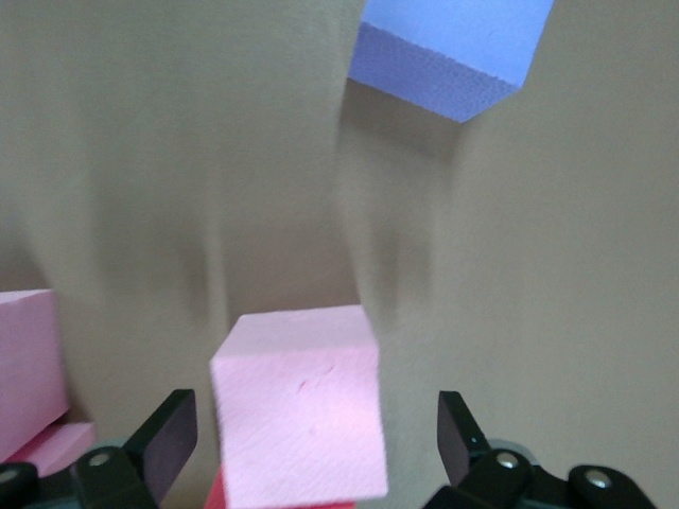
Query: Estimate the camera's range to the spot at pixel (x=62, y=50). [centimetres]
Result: 18.4
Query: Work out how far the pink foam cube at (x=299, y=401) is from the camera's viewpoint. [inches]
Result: 5.2
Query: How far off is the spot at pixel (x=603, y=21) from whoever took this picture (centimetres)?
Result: 19.8
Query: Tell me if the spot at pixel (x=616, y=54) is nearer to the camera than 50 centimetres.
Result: Yes
